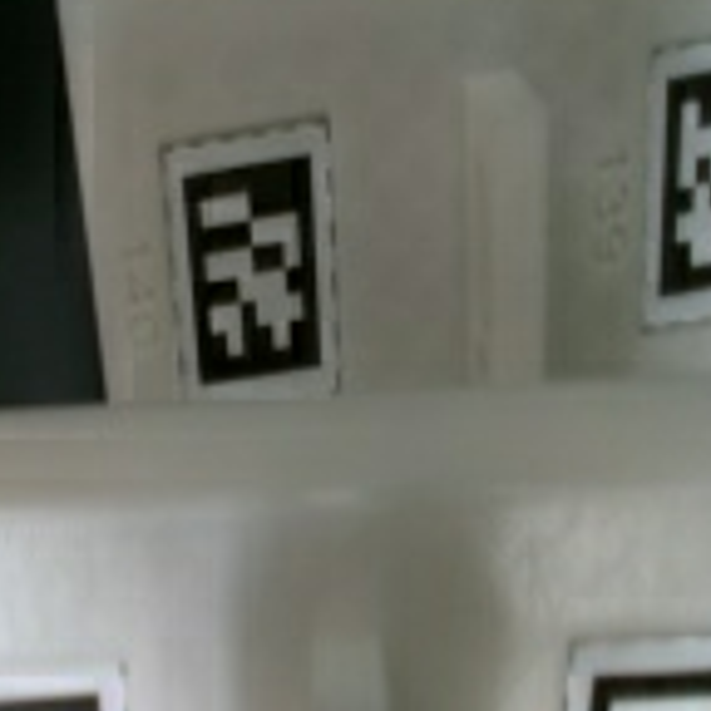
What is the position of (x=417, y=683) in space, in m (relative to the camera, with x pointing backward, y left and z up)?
(-0.077, -0.006, -0.018)

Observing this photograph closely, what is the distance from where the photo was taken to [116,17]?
113mm

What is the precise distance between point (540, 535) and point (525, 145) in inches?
1.63

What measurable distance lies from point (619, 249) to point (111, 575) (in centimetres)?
8.7

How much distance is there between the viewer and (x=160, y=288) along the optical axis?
4.77 inches

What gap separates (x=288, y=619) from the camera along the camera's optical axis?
75 mm

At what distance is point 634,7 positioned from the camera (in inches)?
4.70

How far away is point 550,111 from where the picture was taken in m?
0.121

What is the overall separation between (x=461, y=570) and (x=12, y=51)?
3.56 inches

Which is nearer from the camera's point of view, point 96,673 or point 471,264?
point 96,673

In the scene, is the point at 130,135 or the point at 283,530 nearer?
the point at 283,530

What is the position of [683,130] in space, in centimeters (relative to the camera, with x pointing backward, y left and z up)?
(-12.3, -5.0, 1.9)

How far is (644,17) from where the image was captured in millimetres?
120

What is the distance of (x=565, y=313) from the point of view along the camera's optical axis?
0.128 meters

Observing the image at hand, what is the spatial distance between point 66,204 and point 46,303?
0.43 inches

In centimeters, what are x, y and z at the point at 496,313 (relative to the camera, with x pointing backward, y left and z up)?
(-11.1, -2.0, 0.3)

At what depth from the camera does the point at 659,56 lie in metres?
0.121

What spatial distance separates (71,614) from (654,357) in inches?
3.76

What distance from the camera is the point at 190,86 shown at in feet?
0.380

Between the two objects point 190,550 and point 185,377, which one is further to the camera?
point 185,377

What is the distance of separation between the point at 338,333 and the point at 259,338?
13 millimetres
